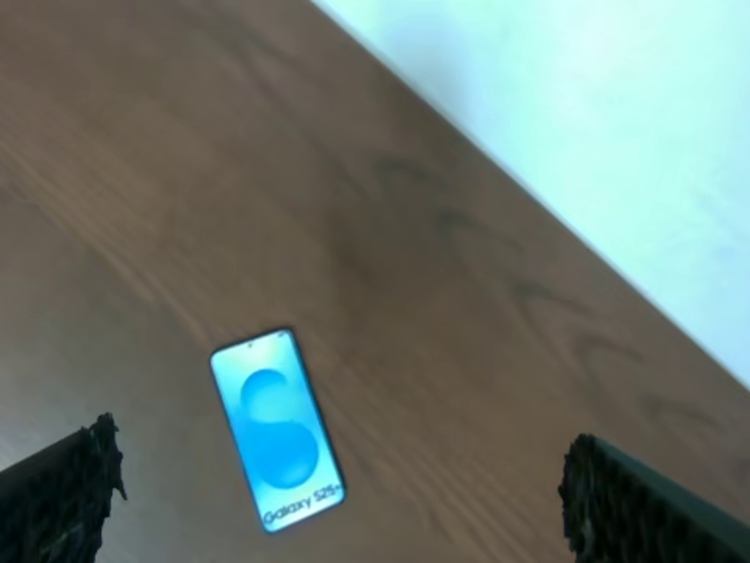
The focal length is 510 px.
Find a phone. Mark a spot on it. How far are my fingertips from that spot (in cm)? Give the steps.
Where the fingertips would meet: at (338, 461), depth ~ 9.5 cm
Phone: at (257, 366), depth ~ 44.1 cm
Forward = object depth - fingertip depth = 44.1 - 9.5 = 34.6 cm
Right of the fingertips ~ -7.4 cm
Down from the fingertips ~ 4.0 cm
Distance = sqrt(forward**2 + right**2 + down**2) = sqrt(34.6**2 + (-7.4)**2 + 4.0**2) = 35.6 cm
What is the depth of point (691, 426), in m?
0.56
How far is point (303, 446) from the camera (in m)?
0.44
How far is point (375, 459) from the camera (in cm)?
45.8
